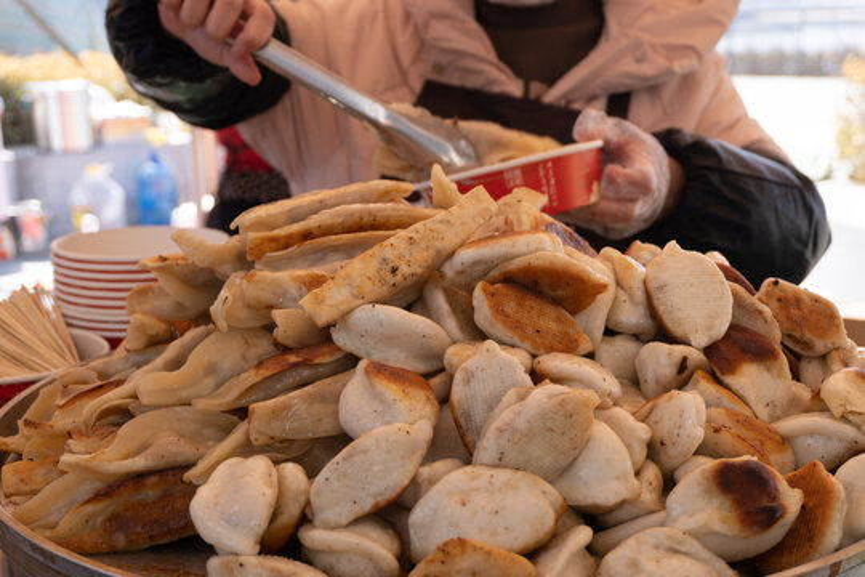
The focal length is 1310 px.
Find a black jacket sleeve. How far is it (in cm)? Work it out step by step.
Position in the image: (744, 209)
Opposite edges: (655, 135), (824, 252)
Span in pixels = √((824 − 655)² + (252 − 135)²) = 206 px
Physical span ≈ 20.1 cm
Depth = focal length × physical span / span in pixels = 1310 × 20.1 / 206 = 127.8 cm
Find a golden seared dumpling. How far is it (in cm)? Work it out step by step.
Position in the image: (154, 443)
Opposite edges: (61, 468), (236, 419)
Span in pixels = √((236 − 61)² + (468 − 419)²) = 182 px
Physical span ≈ 10.2 cm
Depth = focal length × physical span / span in pixels = 1310 × 10.2 / 182 = 73.4 cm
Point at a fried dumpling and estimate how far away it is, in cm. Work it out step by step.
Position in the image: (399, 260)
Opposite edges: (309, 316), (492, 201)
Span in pixels = √((492 − 309)² + (316 − 201)²) = 216 px
Physical span ≈ 12.1 cm
Depth = focal length × physical span / span in pixels = 1310 × 12.1 / 216 = 73.4 cm
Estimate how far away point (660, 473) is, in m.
0.710
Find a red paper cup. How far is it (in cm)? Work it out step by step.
Position in the image: (542, 177)
Opposite edges: (418, 186), (599, 170)
Span in pixels = √((599 − 418)² + (186 − 170)²) = 182 px
Physical span ≈ 14.1 cm
Depth = focal length × physical span / span in pixels = 1310 × 14.1 / 182 = 101.5 cm
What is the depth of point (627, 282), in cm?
77.4
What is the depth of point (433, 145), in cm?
111.3
